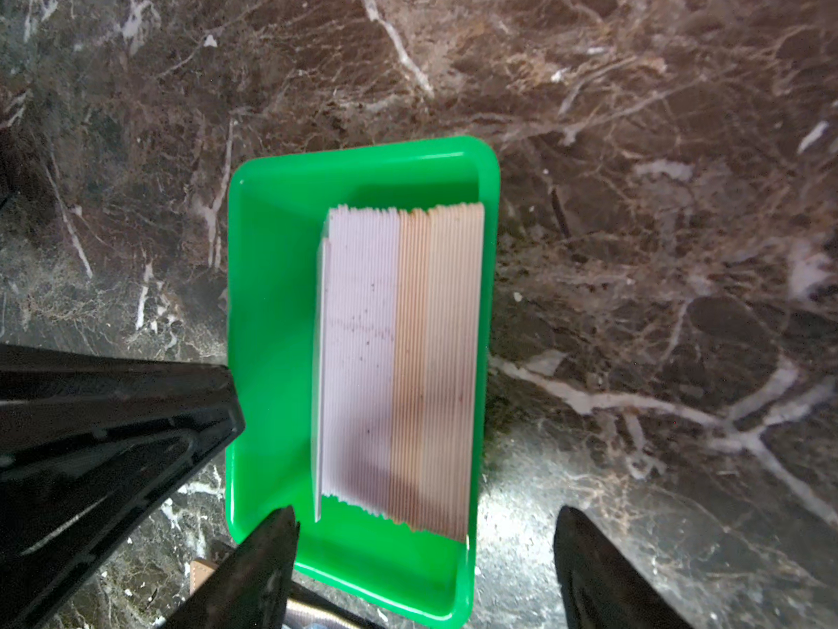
**Determine whether the cards at (401, 354) is within 20 millimetres of the end-effector fingertips.**
No

**How far forward along the gripper's axis does the green tray at (272, 272) sit relative to the gripper's fingertips?**
69 millimetres

**up/down in my cam frame to face the green tray at (272, 272)**
Up

**Is the green tray at (272, 272) on the gripper's right or left side?**
Left

